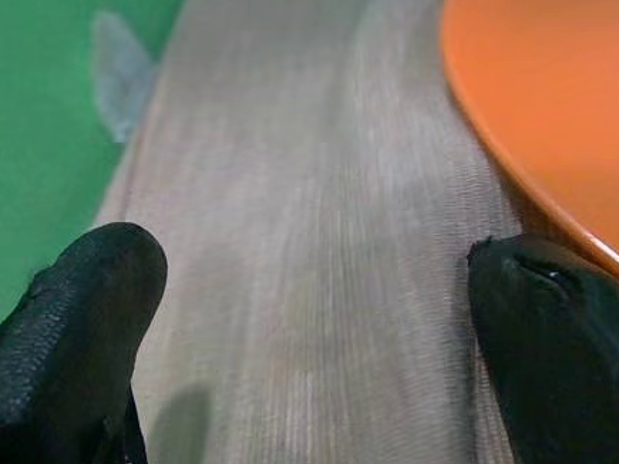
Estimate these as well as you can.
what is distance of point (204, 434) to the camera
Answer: 4.8 inches
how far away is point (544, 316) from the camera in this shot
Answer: 3.1 inches
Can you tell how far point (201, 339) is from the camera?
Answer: 5.5 inches
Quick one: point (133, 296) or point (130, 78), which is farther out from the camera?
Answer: Point (130, 78)
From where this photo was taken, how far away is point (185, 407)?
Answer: 5.1 inches
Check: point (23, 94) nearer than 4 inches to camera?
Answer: No
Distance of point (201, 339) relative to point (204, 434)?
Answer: 1.0 inches
